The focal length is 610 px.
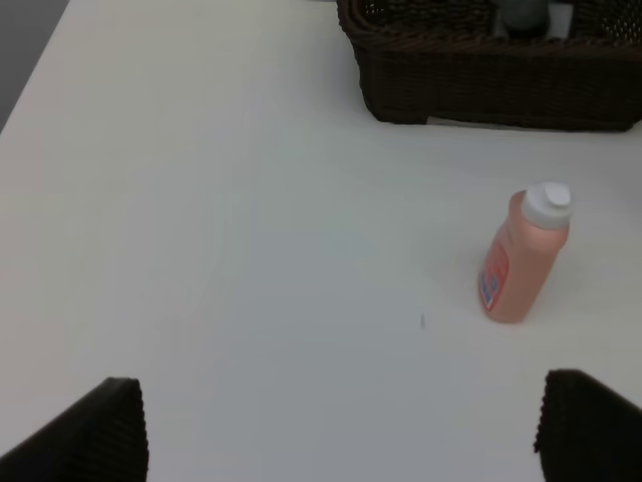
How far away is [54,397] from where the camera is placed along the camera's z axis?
374 mm

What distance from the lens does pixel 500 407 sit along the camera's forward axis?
37.6 cm

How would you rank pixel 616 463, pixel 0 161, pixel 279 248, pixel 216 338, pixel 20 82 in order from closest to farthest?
pixel 616 463 < pixel 216 338 < pixel 279 248 < pixel 0 161 < pixel 20 82

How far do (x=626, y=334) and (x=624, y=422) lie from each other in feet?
1.158

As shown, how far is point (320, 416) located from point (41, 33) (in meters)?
0.553

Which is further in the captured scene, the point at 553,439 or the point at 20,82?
the point at 20,82

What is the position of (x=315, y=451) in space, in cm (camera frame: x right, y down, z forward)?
(-0.6, 12.1, 35.8)

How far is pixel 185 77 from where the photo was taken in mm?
567

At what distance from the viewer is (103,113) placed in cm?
53.2

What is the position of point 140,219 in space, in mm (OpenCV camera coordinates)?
(-140, -19, 462)

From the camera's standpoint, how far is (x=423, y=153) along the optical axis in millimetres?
513

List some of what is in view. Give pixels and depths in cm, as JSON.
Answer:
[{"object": "dark grey strip", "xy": [20, 39], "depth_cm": 68.9}]

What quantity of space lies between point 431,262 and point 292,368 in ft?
0.427

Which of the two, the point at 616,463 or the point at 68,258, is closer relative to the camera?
the point at 616,463

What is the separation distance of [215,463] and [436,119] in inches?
13.03

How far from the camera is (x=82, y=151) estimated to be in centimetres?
50.4

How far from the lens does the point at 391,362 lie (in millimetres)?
394

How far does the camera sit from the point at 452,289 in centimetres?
42.9
